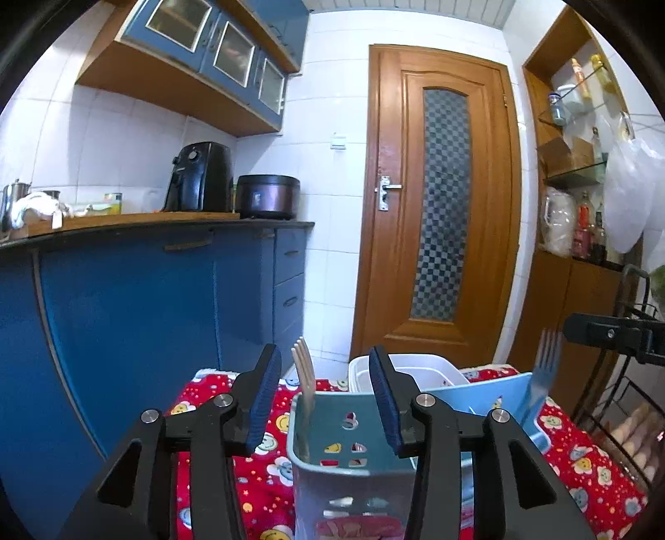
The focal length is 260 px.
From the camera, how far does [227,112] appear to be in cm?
93.4

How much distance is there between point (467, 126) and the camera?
1019 millimetres

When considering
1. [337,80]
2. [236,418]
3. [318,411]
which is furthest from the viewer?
[337,80]

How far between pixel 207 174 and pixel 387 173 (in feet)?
2.773

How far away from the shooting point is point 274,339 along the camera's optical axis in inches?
43.44

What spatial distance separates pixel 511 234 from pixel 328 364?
4.130 ft

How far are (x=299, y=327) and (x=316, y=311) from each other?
12.8 centimetres

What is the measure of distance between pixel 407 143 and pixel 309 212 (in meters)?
0.641

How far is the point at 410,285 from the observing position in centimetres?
127.0

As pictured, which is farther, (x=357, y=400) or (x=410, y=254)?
(x=410, y=254)

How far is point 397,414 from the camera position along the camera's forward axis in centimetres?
7.3

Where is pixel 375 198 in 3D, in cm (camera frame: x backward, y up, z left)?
(-121.8, 43.0, -23.8)

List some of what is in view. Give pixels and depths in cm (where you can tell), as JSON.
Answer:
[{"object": "wooden fork", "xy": [303, 376], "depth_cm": 12.1}, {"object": "metal fork", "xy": [542, 374]}, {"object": "blue holder", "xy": [353, 452], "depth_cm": 15.2}, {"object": "brown door", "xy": [440, 199], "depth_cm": 115.2}]

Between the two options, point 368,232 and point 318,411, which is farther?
point 368,232

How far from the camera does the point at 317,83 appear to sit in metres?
1.150

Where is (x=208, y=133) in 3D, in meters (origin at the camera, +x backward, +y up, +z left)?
(-1.073, 0.799, 0.629)

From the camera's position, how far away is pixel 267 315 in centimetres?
101.5

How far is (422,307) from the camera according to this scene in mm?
1290
